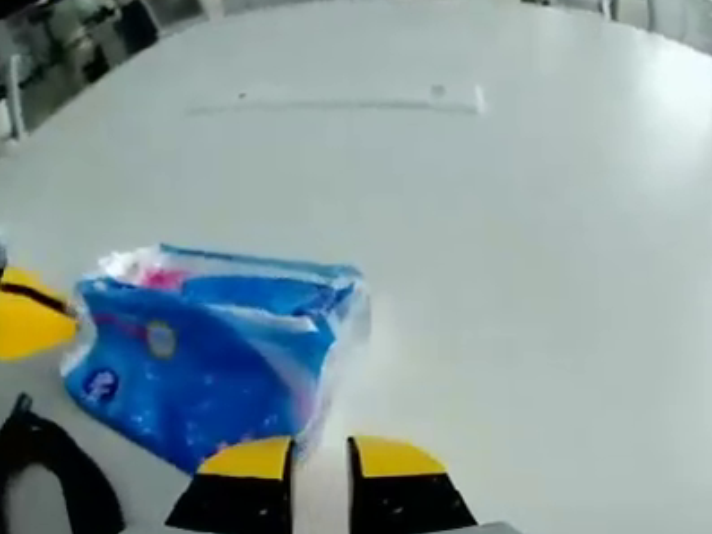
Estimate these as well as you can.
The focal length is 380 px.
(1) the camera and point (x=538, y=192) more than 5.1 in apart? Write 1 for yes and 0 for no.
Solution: 1
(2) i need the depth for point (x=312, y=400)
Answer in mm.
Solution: about 126 mm
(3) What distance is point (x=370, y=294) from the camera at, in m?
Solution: about 0.176 m
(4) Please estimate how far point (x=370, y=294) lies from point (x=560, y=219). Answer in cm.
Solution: about 12.0 cm
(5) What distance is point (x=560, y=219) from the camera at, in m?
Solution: about 0.196 m
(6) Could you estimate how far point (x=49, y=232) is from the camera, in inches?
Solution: about 9.9 in
